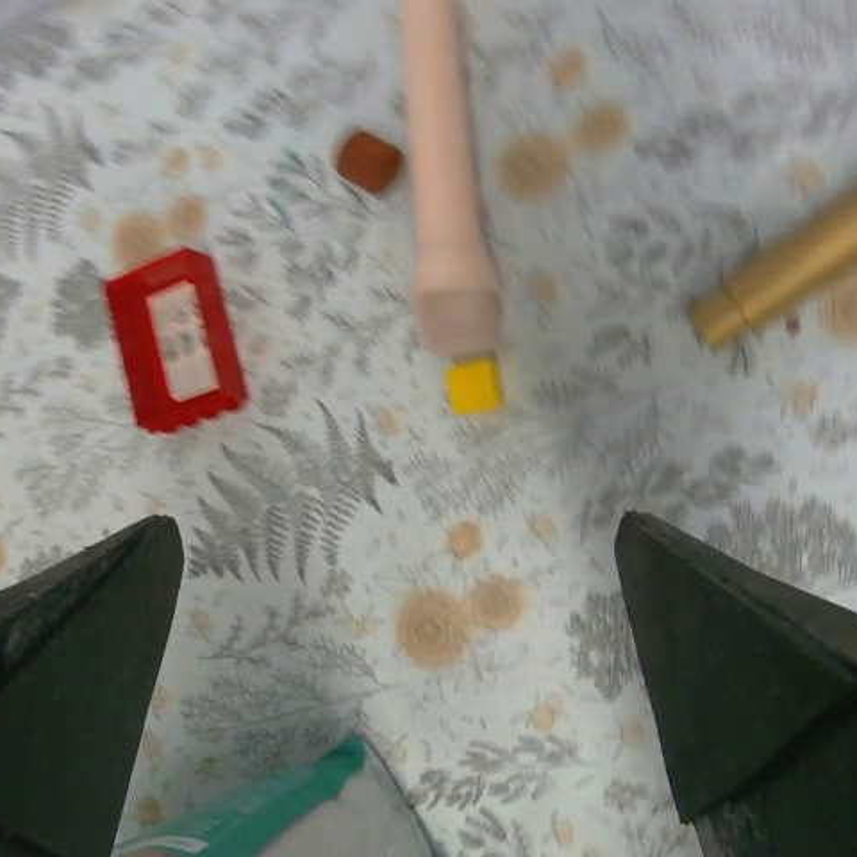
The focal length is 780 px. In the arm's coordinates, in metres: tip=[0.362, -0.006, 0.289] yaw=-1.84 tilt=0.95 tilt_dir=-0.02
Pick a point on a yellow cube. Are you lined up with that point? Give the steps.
Yellow cube: pixel (475, 393)
Going straight down, the gripper lands at: (579, 484)
Offset right in the image ≈ -0.050 m
Offset up in the image ≈ 0.049 m
Image right, in the arm's axes = (cos(yaw), sin(yaw)) = (cos(-1.84), sin(-1.84)) = (-0.266, -0.964)
Image up, in the arm's axes = (-sin(yaw), cos(yaw)) = (0.964, -0.266)
Move = offset right · image right + offset up · image up = -0.050 · (-0.266, -0.964) + 0.049 · (0.964, -0.266) = (0.061, 0.035) m
Goal = tip + move = (0.362, -0.006) + (0.061, 0.035) = (0.423, 0.029) m
Length of the move = √(0.061² + 0.035²) = 0.070 m
Lined up (within 0.02 m)? 0.070 ≥ 0.02, so no
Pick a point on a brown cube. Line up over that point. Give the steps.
Brown cube: pixel (370, 161)
Going straight down, the gripper lands at: (579, 484)
Offset right in the image ≈ -0.108 m
Offset up in the image ≈ 0.182 m
Image right, in the arm's axes = (cos(yaw), sin(yaw)) = (cos(-1.84), sin(-1.84)) = (-0.266, -0.964)
Image up, in the arm's axes = (-sin(yaw), cos(yaw)) = (0.964, -0.266)
Move = offset right · image right + offset up · image up = -0.108 · (-0.266, -0.964) + 0.182 · (0.964, -0.266) = (0.204, 0.056) m
Goal = tip + move = (0.362, -0.006) + (0.204, 0.056) = (0.566, 0.050) m
Length of the move = √(0.204² + 0.056²) = 0.212 m
Lined up to begin with (within 0.02 m)? 0.212 ≥ 0.02, so no
